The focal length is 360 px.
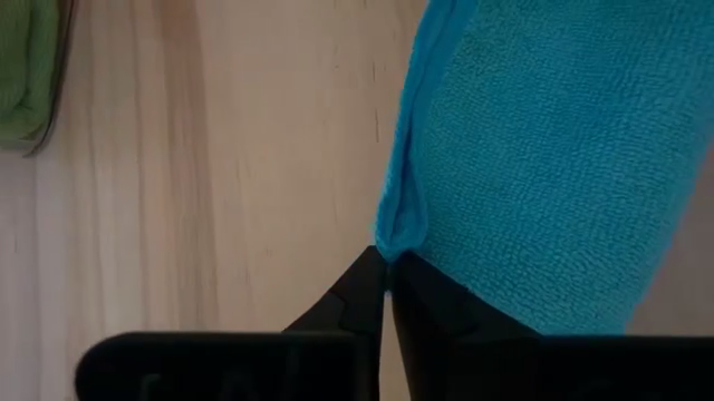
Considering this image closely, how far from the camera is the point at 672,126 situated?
0.122 meters

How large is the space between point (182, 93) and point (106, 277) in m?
0.116

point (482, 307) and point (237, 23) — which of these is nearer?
point (482, 307)

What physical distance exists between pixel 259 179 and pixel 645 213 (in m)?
0.161

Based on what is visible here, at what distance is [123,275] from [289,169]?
12.0 cm

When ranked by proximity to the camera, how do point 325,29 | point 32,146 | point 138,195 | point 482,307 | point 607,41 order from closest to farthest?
point 482,307 → point 607,41 → point 325,29 → point 138,195 → point 32,146

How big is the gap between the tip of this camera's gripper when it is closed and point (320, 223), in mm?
65

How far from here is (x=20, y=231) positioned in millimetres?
238

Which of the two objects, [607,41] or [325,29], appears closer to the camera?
[607,41]

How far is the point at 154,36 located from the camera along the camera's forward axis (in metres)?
0.215

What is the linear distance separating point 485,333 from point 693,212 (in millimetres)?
115

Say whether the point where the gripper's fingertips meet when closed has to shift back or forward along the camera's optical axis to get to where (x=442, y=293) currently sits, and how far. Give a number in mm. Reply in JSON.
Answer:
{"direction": "back", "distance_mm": 36}

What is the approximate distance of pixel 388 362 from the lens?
0.151 metres

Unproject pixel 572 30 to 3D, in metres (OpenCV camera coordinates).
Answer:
(0.079, -0.064, 0.132)

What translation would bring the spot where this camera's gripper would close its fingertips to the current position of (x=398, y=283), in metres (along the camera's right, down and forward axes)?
(0.000, 0.001, -0.018)

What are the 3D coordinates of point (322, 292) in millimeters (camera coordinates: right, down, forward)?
(-17, 40, 164)

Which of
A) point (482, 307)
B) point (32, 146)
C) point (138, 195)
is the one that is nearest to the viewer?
point (482, 307)

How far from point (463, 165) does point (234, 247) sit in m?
0.117

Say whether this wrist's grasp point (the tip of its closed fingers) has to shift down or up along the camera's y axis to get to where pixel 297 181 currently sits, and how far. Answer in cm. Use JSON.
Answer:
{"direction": "up", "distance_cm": 3.0}

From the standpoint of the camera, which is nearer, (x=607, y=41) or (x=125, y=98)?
(x=607, y=41)

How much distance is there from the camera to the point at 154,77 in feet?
0.694

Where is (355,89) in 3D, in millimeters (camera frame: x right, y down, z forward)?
(-2, -53, 168)

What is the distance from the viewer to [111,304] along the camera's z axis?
8.09 inches

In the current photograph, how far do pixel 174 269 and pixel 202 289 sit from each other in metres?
0.022

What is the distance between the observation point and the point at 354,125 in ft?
0.547

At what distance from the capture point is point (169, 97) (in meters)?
0.206

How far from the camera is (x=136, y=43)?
21.9 cm
